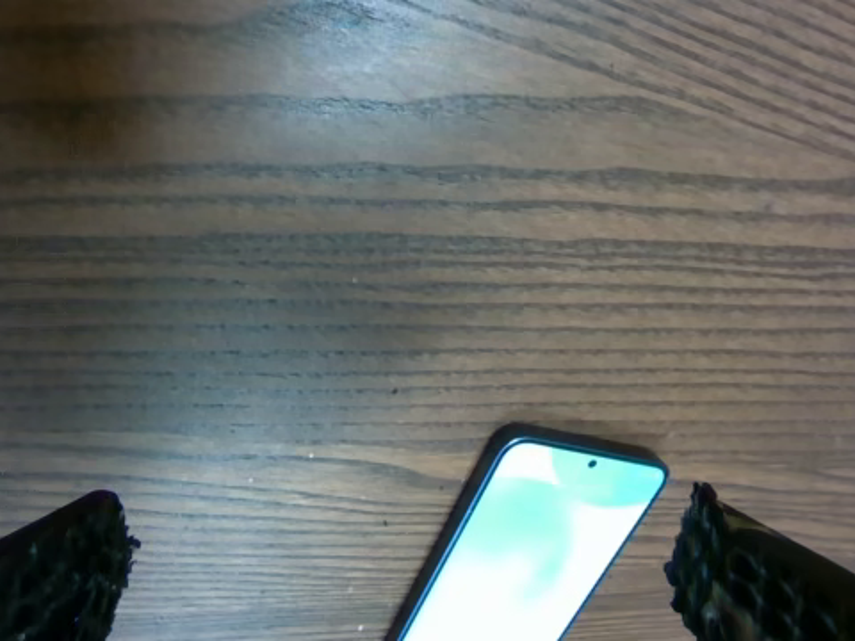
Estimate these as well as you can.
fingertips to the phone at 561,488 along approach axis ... 86mm
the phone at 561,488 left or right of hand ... right
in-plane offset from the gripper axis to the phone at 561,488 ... 54mm to the right; 70mm down
